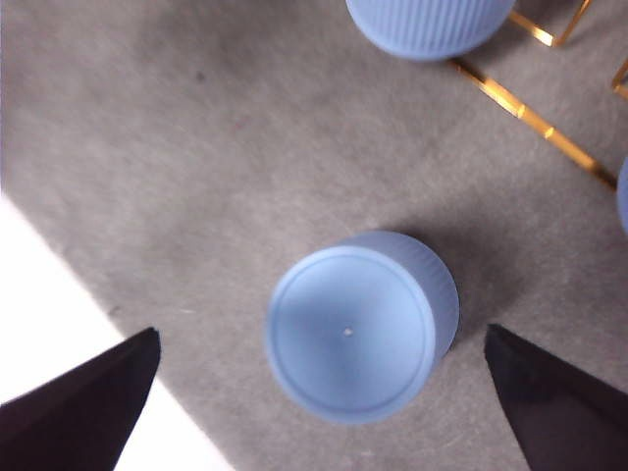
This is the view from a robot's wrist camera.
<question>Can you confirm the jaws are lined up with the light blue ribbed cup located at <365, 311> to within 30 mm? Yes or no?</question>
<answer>yes</answer>
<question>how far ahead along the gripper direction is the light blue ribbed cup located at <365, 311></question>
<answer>19 mm</answer>
